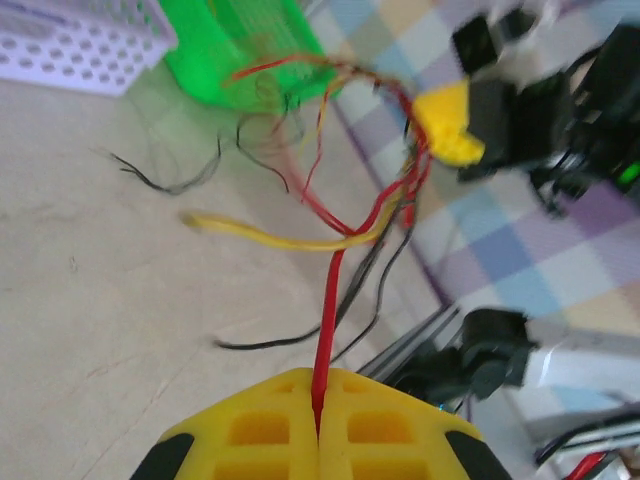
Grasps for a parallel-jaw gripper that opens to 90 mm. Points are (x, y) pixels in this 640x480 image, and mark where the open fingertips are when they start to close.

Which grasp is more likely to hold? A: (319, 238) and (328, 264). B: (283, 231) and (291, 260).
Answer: B

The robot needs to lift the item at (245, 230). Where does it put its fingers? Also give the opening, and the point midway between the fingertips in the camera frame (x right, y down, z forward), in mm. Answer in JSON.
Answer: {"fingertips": [[271, 226], [281, 261]], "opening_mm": 44, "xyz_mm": [-41, 2, 432]}

